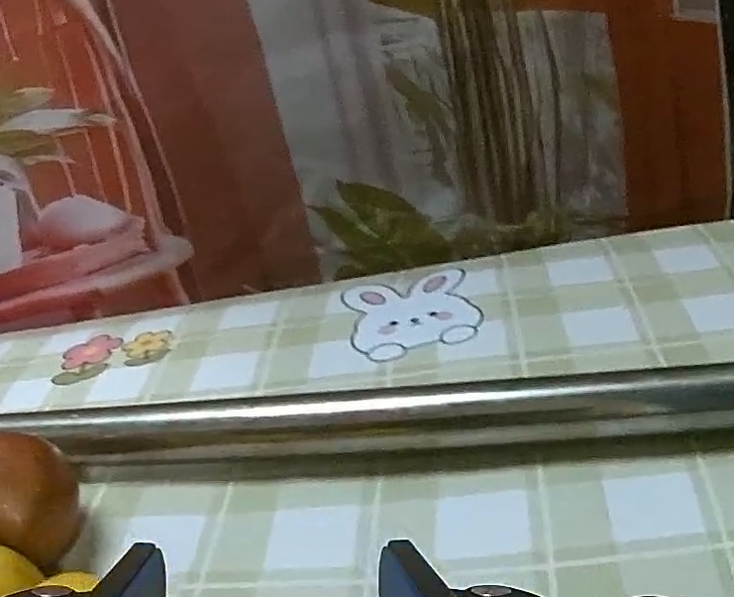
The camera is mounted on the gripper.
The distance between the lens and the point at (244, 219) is 64.6 cm.
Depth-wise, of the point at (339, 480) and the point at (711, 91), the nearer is the point at (339, 480).
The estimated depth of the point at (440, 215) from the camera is 63.9 cm.
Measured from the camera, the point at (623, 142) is 59.0 cm away.
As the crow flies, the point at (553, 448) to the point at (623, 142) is 38.6 cm.
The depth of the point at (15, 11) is 53.8 cm.
